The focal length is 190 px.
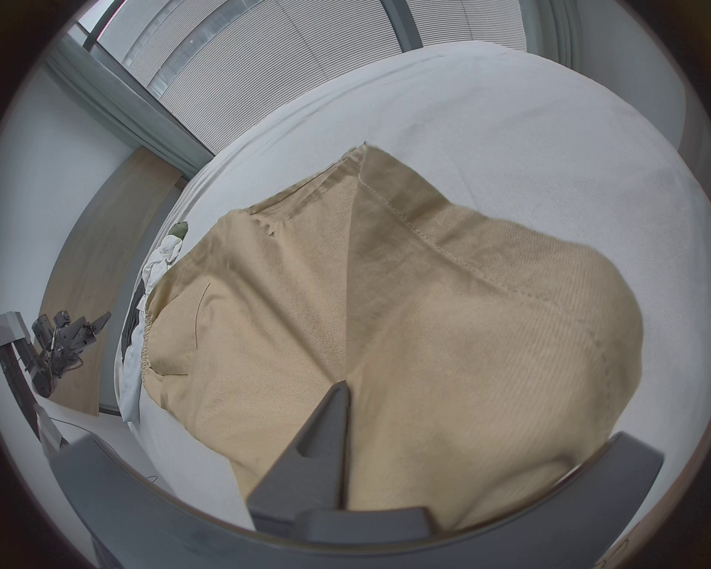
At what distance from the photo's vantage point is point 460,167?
0.430 feet

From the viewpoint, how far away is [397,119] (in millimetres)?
204

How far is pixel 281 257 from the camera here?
0.608 feet

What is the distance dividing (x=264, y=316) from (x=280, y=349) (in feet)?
0.125

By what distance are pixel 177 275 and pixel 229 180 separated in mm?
313

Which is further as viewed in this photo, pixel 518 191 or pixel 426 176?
pixel 426 176

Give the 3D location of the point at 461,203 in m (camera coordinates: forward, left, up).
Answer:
(0.117, -0.075, 0.057)

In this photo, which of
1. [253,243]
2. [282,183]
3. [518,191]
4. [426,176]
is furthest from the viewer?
[282,183]

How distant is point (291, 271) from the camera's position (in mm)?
171

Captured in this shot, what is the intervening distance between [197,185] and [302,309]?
38.88 inches

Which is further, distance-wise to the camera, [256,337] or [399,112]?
[399,112]

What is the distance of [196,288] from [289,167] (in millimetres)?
231

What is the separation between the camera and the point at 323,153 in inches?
9.31

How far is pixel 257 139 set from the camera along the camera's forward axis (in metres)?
0.464

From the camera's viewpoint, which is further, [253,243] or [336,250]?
[253,243]

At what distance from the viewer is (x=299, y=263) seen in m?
0.173

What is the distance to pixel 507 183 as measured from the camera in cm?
10.8

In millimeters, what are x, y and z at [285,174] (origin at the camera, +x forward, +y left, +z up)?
(259, 106, 171)

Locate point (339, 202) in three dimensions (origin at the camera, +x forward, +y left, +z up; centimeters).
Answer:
(18.4, 1.5, 8.4)

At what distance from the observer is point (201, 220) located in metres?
0.384

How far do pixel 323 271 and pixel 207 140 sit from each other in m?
1.507

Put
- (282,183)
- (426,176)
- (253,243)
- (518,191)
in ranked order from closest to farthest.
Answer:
(518,191) → (426,176) → (253,243) → (282,183)

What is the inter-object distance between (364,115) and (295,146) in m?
0.135
